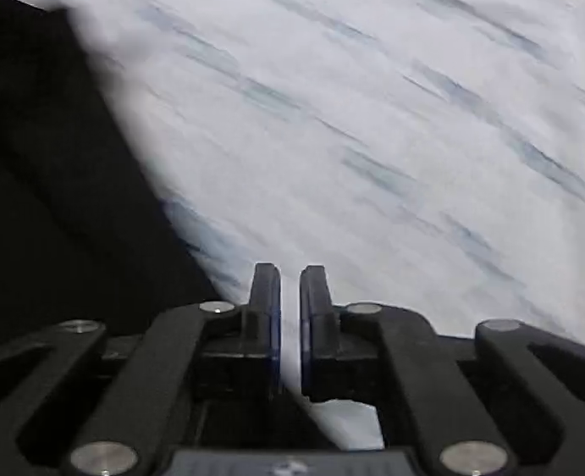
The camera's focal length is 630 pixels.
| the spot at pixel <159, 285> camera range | 19 cm. |
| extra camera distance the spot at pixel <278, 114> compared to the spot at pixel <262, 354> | 15 cm. |
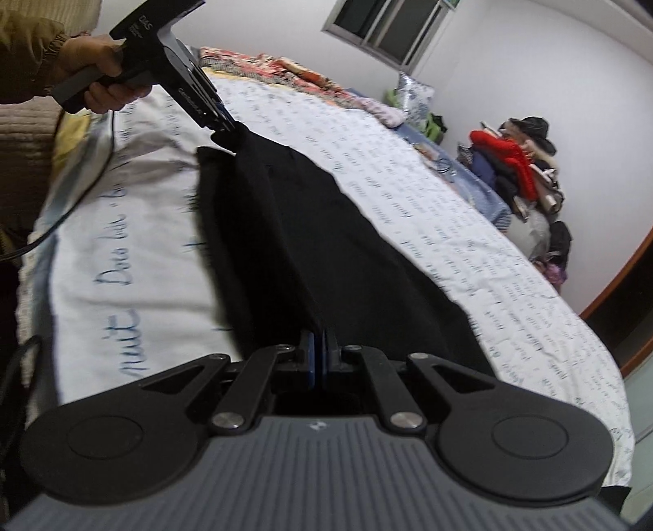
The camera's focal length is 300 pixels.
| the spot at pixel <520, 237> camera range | 193 cm. |
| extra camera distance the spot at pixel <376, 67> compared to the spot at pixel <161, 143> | 216 cm. |
